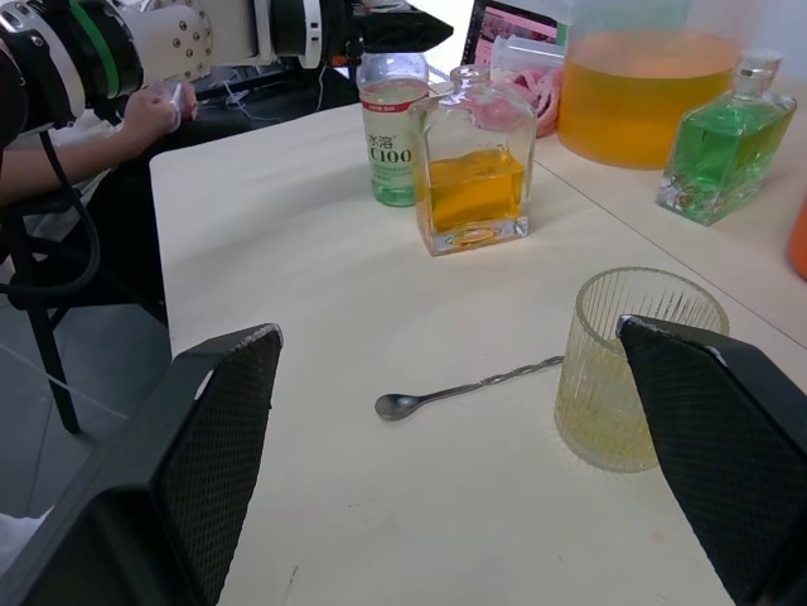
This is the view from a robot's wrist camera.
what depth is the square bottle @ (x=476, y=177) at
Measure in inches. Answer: Estimated at 15.4 in.
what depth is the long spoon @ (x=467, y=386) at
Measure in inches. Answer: Estimated at 12.7 in.
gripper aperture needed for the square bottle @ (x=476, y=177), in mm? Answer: 94 mm wide.
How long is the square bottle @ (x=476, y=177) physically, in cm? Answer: It's 14.3 cm long.
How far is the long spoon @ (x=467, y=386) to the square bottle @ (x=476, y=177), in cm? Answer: 16.7 cm
